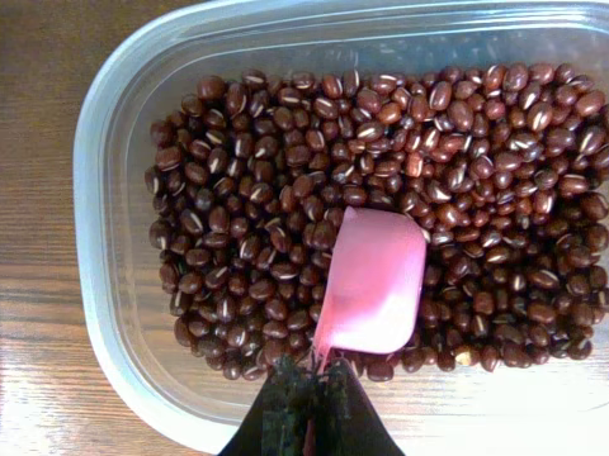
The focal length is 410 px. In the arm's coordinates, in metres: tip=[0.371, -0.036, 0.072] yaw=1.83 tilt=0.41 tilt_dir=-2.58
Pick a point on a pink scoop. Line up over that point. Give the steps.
Pink scoop: at (367, 318)
Spot straight below the gripper: (345, 302)
Error right in the image ≈ 0.010 m
Error up in the image ≈ 0.012 m, ignoring height (the point only appears below the landing spot because of the viewpoint)
Image right, in the arm's axes = (cos(yaw), sin(yaw)) = (cos(1.83), sin(1.83)) = (-0.256, 0.967)
Image up, in the arm's axes = (-sin(yaw), cos(yaw)) = (-0.967, -0.256)
Move = error right · image right + error up · image up = 0.010 · (-0.256, 0.967) + 0.012 · (-0.967, -0.256) = (-0.014, 0.007) m
New position = tip + move = (0.371, -0.036) + (-0.014, 0.007) = (0.357, -0.029) m
Distance to move = √((-0.014)² + 0.007²) = 0.016 m
Lined up before moving (within 0.02 m)? 0.016 < 0.02, so yes
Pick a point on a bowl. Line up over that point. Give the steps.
Bowl: at (223, 36)
Spot straight below the gripper: (345, 302)
Error right in the image ≈ -0.027 m
Error up in the image ≈ 0.083 m
Image right, in the arm's axes = (cos(yaw), sin(yaw)) = (cos(1.83), sin(1.83)) = (-0.256, 0.967)
Image up, in the arm's axes = (-sin(yaw), cos(yaw)) = (-0.967, -0.256)
Move = error right · image right + error up · image up = -0.027 · (-0.256, 0.967) + 0.083 · (-0.967, -0.256) = (-0.073, -0.047) m
New position = tip + move = (0.371, -0.036) + (-0.073, -0.047) = (0.298, -0.083) m
Distance to move = √((-0.073)² + (-0.047)²) = 0.087 m
Lined up before moving (within 0.02 m)? 0.087 ≥ 0.02, so no
